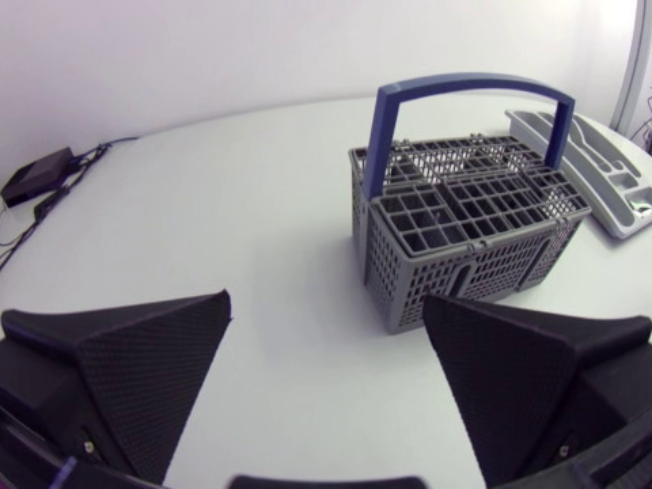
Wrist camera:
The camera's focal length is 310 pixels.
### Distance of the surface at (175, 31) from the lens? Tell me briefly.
Maybe 48.1 cm.

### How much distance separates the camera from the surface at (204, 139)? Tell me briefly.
Roughly 58.4 cm.

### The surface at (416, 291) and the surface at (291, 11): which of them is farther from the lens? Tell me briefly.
It's the surface at (291, 11).

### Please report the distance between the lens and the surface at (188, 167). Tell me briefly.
Somewhere near 50.9 cm.

